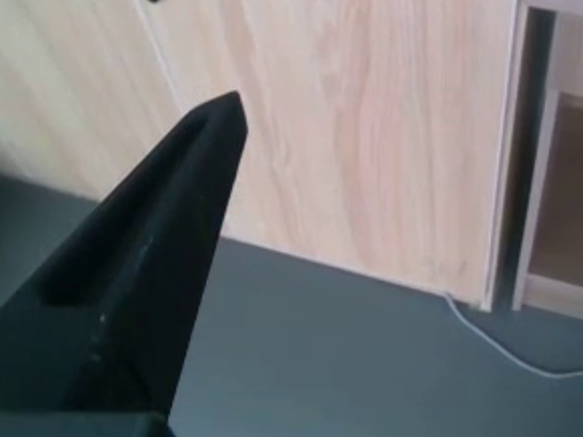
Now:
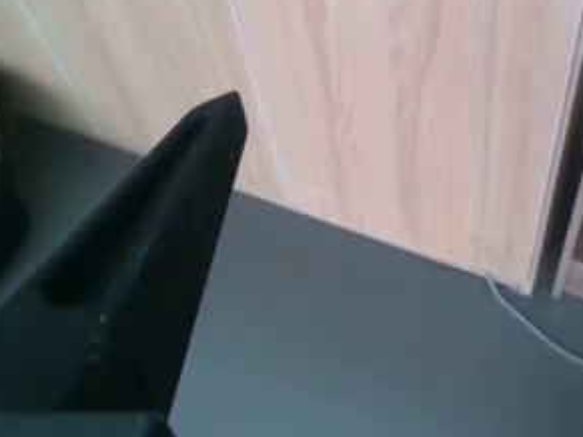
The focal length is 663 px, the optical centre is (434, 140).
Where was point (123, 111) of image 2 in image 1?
[51, 152]
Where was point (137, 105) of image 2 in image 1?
[66, 145]
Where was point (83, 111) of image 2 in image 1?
[9, 155]
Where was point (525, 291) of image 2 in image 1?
[485, 307]
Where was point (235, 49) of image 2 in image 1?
[161, 84]
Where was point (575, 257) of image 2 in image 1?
[532, 271]
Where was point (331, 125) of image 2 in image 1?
[270, 156]
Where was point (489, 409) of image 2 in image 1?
[455, 433]
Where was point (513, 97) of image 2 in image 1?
[452, 119]
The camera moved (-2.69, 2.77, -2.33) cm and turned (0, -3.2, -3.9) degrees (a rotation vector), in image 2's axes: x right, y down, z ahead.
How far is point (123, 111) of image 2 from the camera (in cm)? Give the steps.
Match in image 1: (51, 152)
Lens distortion: small
Without the rotation = (51, 152) rotated by (0, 3.2, 3.9) degrees = (99, 128)
Shift in x = 99 − 123 = -24 px
Pixels from centre = 99 − 434 = -335 px
Depth = (focal length × move right − pixels from centre × move ahead) ÷ shift = (663 × (-2.69) − (-335) × (-2.33)) ÷ (-24) = (-1783.47 − 780.55) ÷ (-24) = -2564.02 ÷ (-24) = 106.8 cm
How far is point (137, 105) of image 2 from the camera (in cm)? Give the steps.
Match in image 1: (66, 145)
Lens distortion: small
Without the rotation = (66, 145) rotated by (0, 3.2, 3.9) degrees = (113, 122)
Shift in x = 113 − 137 = -24 px
Pixels from centre = 113 − 434 = -321 px
Depth = (focal length × move right − pixels from centre × move ahead) ÷ shift = (663 × (-2.69) − (-321) × (-2.33)) ÷ (-24) = (-1783.47 − 747.93) ÷ (-24) = -2531.4 ÷ (-24) = 105.5 cm
